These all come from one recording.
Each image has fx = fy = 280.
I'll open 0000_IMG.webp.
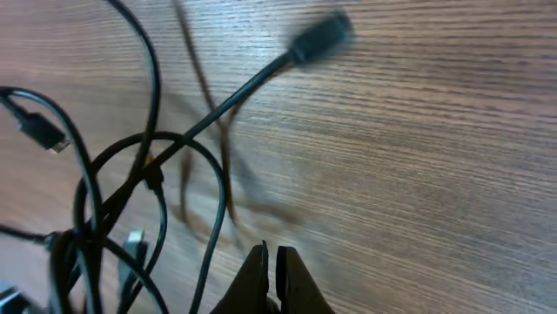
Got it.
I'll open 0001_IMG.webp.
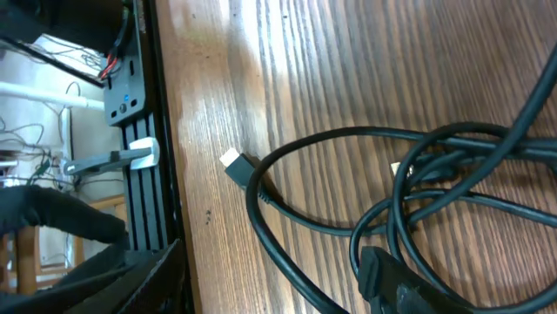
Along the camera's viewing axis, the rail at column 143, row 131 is 27 cm out.
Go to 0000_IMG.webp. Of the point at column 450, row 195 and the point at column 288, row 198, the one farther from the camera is the point at column 288, row 198.
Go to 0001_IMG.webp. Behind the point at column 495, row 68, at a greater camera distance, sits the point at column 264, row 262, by 7 cm.
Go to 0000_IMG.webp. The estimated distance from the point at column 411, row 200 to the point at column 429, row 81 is 6 cm.
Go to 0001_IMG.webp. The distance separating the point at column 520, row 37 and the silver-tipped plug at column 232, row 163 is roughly 19 cm.
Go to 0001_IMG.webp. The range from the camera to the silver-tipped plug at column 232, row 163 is 22 cm.
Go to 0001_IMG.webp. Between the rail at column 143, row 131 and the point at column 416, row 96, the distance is 23 cm.
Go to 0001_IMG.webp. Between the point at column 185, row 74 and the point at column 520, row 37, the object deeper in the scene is the point at column 185, row 74.
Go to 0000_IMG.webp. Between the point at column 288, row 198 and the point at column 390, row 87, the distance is 9 cm.
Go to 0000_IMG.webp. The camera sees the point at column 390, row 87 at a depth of 14 cm.
